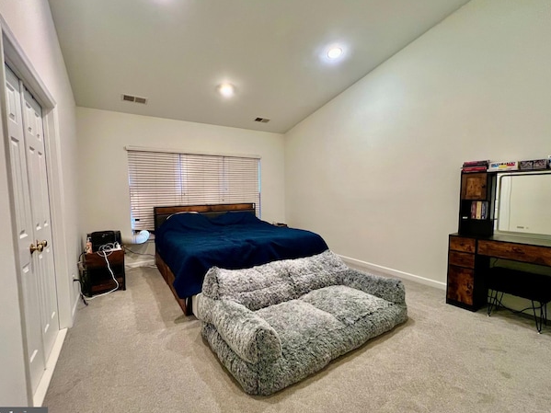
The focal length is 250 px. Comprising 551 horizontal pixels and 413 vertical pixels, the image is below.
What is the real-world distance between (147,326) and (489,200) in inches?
142

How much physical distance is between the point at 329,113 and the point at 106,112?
364 centimetres

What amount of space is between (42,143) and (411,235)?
410 cm

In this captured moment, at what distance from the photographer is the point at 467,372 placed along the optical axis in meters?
1.69

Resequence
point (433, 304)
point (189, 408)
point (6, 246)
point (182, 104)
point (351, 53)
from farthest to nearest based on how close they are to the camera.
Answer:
point (182, 104), point (351, 53), point (433, 304), point (189, 408), point (6, 246)

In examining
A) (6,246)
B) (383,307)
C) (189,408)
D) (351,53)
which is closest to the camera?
(6,246)

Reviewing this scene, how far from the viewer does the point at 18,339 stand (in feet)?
3.44

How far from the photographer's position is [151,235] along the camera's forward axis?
418 centimetres

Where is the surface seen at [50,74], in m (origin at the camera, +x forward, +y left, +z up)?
(2.03, 1.87, 1.09)

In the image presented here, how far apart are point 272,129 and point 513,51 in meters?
3.65

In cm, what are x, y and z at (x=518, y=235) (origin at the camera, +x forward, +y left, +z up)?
(252, -243, -30)

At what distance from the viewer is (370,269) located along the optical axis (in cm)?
386

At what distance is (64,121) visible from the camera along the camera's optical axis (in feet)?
8.52

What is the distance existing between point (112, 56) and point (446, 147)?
158 inches

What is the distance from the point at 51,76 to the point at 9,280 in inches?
77.2

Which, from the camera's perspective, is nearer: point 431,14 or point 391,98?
point 431,14

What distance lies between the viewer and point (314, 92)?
4048mm

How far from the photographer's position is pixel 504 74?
2551 millimetres

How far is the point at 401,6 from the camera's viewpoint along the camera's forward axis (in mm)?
2692

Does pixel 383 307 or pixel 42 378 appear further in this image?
pixel 383 307

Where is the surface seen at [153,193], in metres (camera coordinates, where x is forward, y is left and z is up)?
(4.22, 2.11, 0.22)

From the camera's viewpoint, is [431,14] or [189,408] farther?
[431,14]

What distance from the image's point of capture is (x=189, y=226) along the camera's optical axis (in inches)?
154
